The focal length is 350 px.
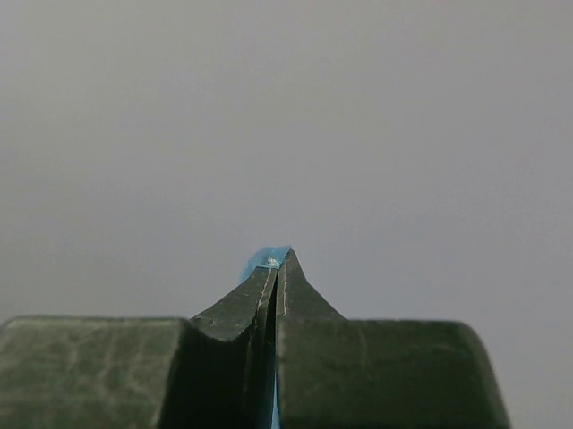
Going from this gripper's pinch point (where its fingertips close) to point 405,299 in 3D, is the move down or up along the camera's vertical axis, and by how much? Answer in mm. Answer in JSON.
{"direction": "down", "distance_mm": 96}

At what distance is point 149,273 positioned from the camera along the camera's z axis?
1.643 feet

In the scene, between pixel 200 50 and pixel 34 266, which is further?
pixel 34 266

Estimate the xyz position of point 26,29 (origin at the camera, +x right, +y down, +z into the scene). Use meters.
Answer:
(-0.321, -0.220, 0.420)

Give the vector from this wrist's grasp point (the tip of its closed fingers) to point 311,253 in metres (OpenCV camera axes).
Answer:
(0.029, 0.035, 0.313)

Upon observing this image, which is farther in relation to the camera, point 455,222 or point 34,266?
point 34,266

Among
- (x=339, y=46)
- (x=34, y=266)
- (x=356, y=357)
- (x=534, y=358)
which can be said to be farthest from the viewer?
(x=34, y=266)

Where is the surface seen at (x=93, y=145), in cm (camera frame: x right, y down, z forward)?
(-26.0, -8.8, 45.4)

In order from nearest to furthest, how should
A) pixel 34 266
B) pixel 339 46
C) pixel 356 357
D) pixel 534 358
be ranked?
pixel 356 357 < pixel 339 46 < pixel 534 358 < pixel 34 266

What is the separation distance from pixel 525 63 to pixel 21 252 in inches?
27.19

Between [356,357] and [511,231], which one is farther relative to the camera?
[511,231]

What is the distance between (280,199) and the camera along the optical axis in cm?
44.9

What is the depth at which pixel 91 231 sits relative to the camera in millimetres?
493

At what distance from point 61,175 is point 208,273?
23.9 centimetres

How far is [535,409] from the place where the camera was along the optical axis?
46.5 cm

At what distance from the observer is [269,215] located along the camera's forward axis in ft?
1.499

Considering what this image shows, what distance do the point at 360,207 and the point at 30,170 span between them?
446 mm

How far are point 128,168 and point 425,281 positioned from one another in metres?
0.414

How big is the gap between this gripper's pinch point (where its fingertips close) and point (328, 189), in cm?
29.5

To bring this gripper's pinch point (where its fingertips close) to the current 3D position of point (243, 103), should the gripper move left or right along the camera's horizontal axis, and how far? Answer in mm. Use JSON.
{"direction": "left", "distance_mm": 53}

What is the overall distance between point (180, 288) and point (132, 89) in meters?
0.271

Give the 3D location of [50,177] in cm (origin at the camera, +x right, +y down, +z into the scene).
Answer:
(-33.1, -4.8, 47.6)

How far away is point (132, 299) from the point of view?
20.18 inches

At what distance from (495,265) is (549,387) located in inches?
7.33

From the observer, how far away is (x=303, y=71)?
390 mm

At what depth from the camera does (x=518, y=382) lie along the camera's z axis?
46.1 cm

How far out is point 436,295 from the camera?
45.2 cm
